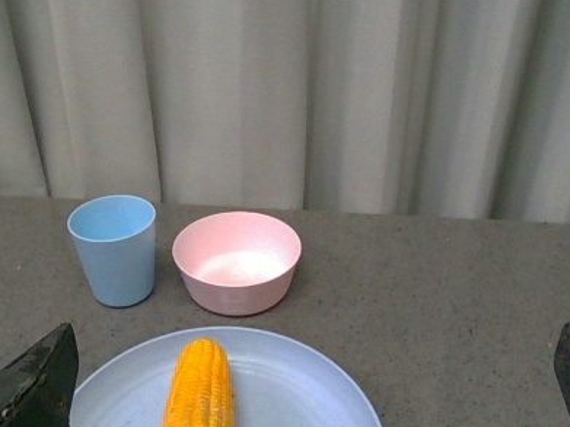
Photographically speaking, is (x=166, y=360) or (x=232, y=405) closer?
(x=232, y=405)

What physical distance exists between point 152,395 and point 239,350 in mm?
75

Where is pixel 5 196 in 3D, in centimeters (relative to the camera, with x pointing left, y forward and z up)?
(34.7, 70.1, 2.2)

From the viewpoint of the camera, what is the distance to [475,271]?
0.590 meters

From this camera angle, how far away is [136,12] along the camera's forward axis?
0.578m

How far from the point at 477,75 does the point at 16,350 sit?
20.33 inches

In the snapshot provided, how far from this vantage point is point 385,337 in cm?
50.5

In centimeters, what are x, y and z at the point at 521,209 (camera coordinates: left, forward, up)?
(-27.9, 70.0, 0.5)

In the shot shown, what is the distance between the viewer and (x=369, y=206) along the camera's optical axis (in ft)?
2.261

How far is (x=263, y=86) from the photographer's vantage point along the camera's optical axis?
1.993ft

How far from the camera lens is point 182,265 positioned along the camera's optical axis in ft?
1.752

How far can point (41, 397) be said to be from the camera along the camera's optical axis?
0.083 meters

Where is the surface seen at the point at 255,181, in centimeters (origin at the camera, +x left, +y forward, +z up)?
(3.4, 67.2, 3.7)

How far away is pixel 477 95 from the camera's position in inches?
24.37

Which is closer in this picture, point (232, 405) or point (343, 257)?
point (232, 405)

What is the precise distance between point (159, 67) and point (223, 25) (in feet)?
0.298

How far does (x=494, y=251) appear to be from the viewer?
0.623 m

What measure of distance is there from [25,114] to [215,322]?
342 millimetres

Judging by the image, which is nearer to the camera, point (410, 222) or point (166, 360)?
point (166, 360)

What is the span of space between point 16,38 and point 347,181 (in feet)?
1.310

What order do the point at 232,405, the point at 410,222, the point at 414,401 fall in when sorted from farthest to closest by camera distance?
the point at 410,222, the point at 414,401, the point at 232,405

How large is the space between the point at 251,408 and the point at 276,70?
342 millimetres

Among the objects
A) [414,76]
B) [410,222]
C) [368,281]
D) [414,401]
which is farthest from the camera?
[410,222]
